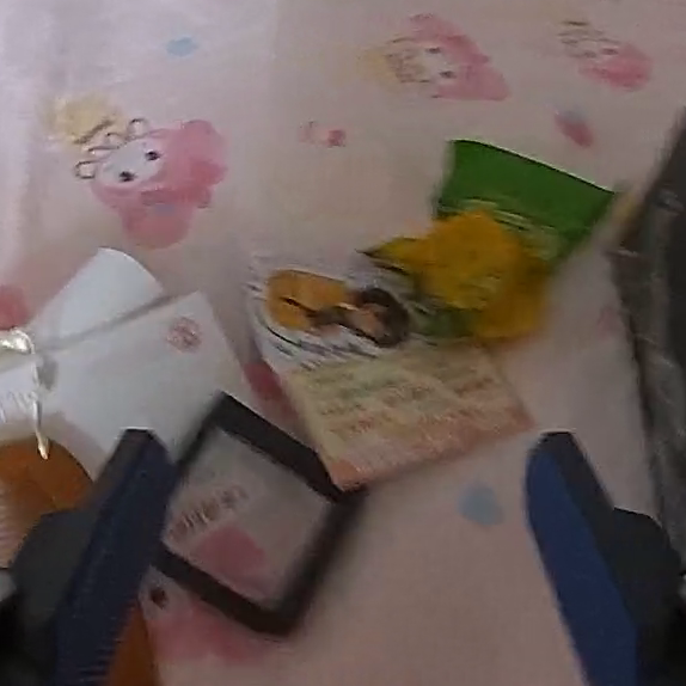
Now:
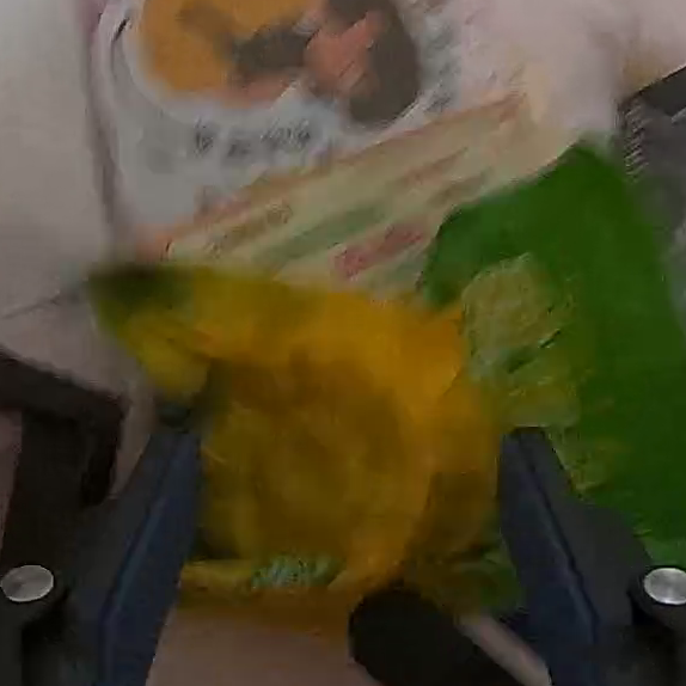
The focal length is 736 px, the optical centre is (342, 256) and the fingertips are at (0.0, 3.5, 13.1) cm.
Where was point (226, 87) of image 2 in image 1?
[308, 327]
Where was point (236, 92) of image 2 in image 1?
[313, 329]
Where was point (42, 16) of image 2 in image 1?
[230, 373]
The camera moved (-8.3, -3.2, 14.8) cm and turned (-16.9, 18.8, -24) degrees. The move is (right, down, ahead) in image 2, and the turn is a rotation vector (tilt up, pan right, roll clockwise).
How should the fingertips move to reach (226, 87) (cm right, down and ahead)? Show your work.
Match in image 1: (308, 327)
Lens distortion: small
With the camera's turn undone = (308, 327) rotated by (16.9, -18.8, 24) degrees = (74, 33)
Shift in x = 74 - 226 = -152 px
Pixels from centre = 74 - 342 = -268 px
Depth = (focal length · move right - pixels from centre · move ahead) / shift = (736 · (-8.3) - (-268) · 14.8) / (-152) = (-6108.8 - (-3966.4)) / (-152) = -2142.4 / (-152) = 14.1 cm
Right of the camera = (x - centre x) · depth / focal length = (226 - 342) · 14.1 / 736 = -2.2 cm
Down from the camera = (y - centre y) · depth / focal length = (87 - 256) · 14.1 / 736 = -3.2 cm
Offset = (right, down, depth) - fingertips = (-2.2, -3.2, 14.1) - (0.0, 3.5, 13.1) = (-2.2, -6.7, 1.0) cm
Would closing now pinch that exact spot? no
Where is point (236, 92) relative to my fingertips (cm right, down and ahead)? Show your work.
Match in image 1: (313, 329)
Lens distortion: small
With the camera's turn undone = (313, 329) rotated by (16.9, -18.8, 24) degrees = (79, 37)
Shift in x = 79 - 236 = -157 px
Pixels from centre = 79 - 342 = -263 px
Depth = (focal length · move right - pixels from centre · move ahead) / shift = (736 · (-8.3) - (-263) · 14.8) / (-157) = (-6108.8 - (-3892.4)) / (-157) = -2216.4 / (-157) = 14.1 cm
Right of the camera = (x - centre x) · depth / focal length = (236 - 342) · 14.1 / 736 = -2.0 cm
Down from the camera = (y - centre y) · depth / focal length = (92 - 256) · 14.1 / 736 = -3.1 cm
Offset = (right, down, depth) - fingertips = (-2.0, -3.1, 14.1) - (0.0, 3.5, 13.1) = (-2.0, -6.6, 1.0) cm
Would closing now pinch that exact spot? no
